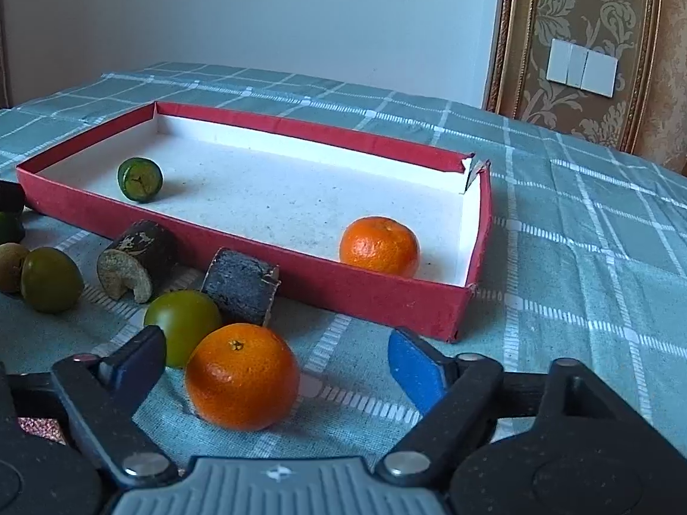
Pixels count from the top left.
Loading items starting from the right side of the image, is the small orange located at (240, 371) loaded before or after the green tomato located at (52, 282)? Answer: before
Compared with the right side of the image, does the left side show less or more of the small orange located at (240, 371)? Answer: more
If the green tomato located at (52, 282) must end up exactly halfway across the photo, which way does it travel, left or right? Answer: right
